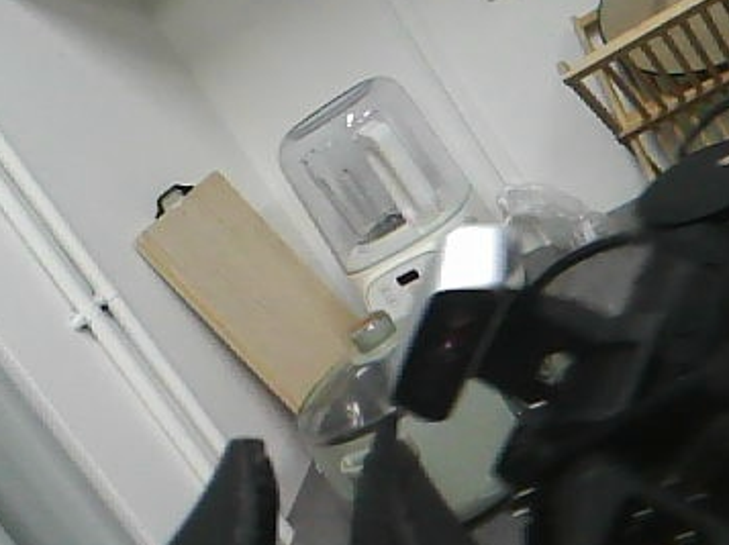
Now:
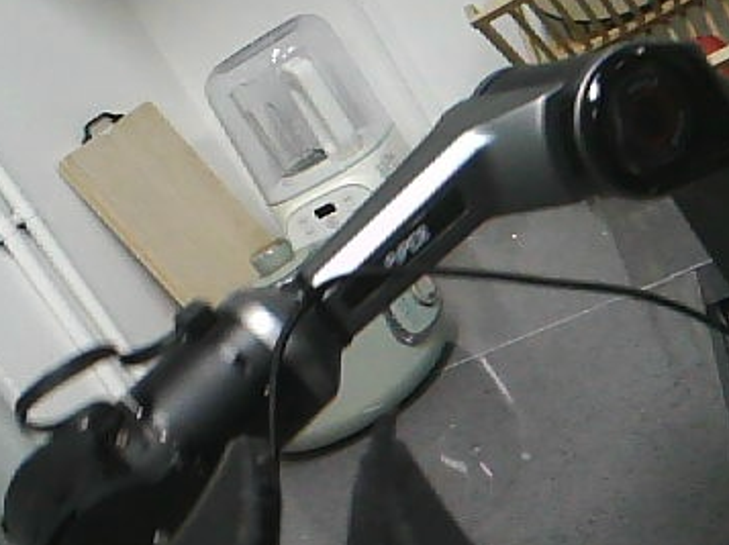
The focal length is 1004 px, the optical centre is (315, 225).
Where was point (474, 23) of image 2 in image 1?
[567, 80]
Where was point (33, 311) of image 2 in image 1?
[120, 397]
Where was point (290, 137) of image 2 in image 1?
[364, 203]
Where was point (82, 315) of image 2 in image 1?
[171, 401]
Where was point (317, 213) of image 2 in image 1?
[399, 280]
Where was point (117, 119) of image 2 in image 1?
[187, 190]
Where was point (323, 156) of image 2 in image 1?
[401, 221]
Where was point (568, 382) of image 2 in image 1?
hidden
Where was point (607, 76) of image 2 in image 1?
moved
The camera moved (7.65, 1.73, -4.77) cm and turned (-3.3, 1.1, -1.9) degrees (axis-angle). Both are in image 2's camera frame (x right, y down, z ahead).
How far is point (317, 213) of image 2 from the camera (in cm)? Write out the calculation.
In image 1: (399, 280)
Lens distortion: small
With the camera's turn undone = (399, 280) rotated by (3.3, -1.1, 1.9) degrees = (379, 225)
Disparity in x = 379 - 317 = 62 px
Pixels from centre = 379 - 315 = 64 px
Depth = (focal length * move right - pixels from centre * move ahead) / disparity = (1004 * 7.65 - 64 * (-4.77)) / 62 = (7680.6 - (-305.28)) / 62 = 7985.88 / 62 = 128.8 cm
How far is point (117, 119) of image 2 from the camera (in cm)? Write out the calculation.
In image 1: (187, 190)
Lens distortion: small
With the camera's turn undone = (187, 190) rotated by (3.3, -1.1, 1.9) degrees = (169, 127)
Disparity in x = 169 - 117 = 52 px
Pixels from centre = 169 - 315 = -146 px
Depth = (focal length * move right - pixels from centre * move ahead) / disparity = (1004 * 7.65 - (-146) * (-4.77)) / 52 = (7680.6 - 696.42) / 52 = 6984.18 / 52 = 134.3 cm
